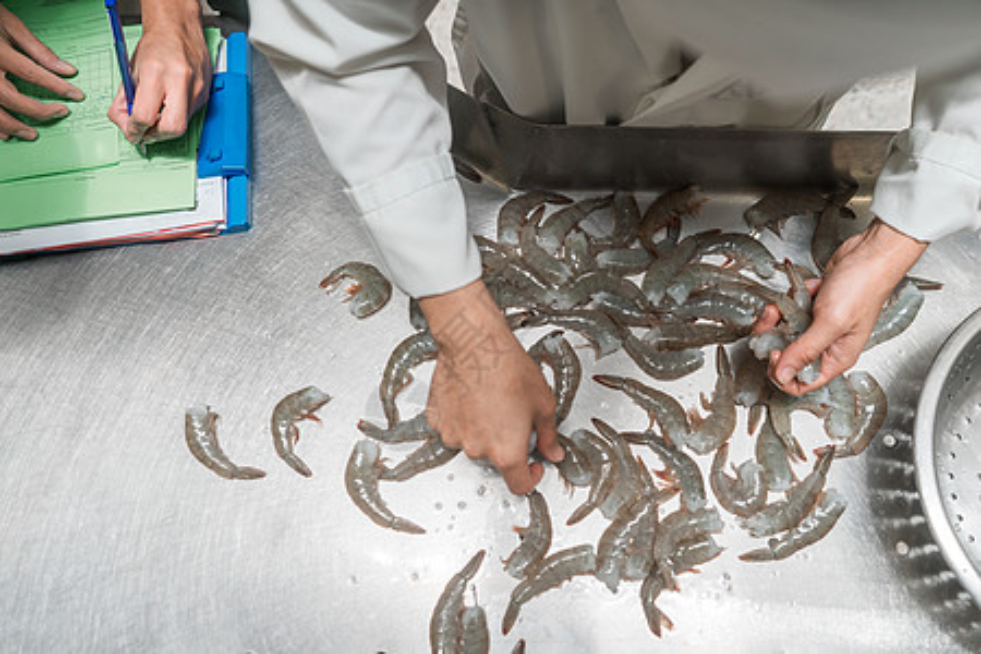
the blue folder seen at [229, 131] depth estimate:
39.3 in.
measured distance the blue folder seen at [229, 131] to the single shrimp seen at [718, 408]:
18.8 in.
